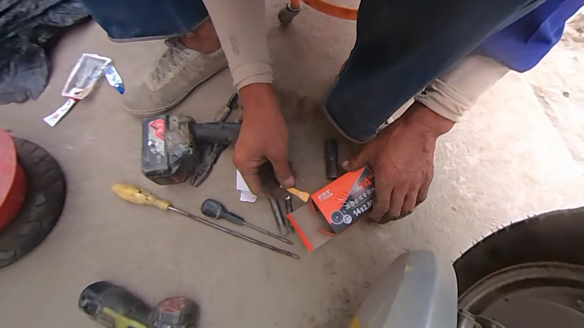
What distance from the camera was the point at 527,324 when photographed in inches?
8.40

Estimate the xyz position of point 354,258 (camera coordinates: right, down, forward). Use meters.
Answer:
(0.110, 0.165, 0.433)

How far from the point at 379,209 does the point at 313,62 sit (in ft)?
1.177

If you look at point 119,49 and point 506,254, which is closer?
point 506,254

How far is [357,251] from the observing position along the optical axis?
0.436m

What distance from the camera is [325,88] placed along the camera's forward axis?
53.8 cm

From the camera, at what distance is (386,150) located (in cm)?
35.3

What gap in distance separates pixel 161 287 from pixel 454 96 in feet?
1.741

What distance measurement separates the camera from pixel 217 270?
43.9 cm

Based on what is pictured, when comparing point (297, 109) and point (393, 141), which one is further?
point (297, 109)

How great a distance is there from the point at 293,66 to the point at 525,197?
51.9 cm

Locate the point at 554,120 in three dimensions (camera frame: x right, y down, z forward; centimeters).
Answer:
(53.5, -8.9, 50.6)

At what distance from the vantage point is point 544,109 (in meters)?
0.515

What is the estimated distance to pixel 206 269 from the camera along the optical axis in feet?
1.437

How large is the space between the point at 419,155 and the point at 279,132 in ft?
0.647

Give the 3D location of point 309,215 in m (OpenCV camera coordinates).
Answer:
(0.032, 0.094, 0.449)

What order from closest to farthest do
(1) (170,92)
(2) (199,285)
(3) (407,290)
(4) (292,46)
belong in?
(3) (407,290) < (2) (199,285) < (1) (170,92) < (4) (292,46)

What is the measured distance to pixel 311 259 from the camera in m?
0.438

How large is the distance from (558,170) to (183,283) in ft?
2.387

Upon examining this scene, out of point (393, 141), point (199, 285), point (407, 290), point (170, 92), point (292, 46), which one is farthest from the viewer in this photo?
point (292, 46)

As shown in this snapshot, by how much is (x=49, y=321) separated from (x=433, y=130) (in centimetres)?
67.6

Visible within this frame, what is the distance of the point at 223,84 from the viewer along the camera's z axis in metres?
0.534
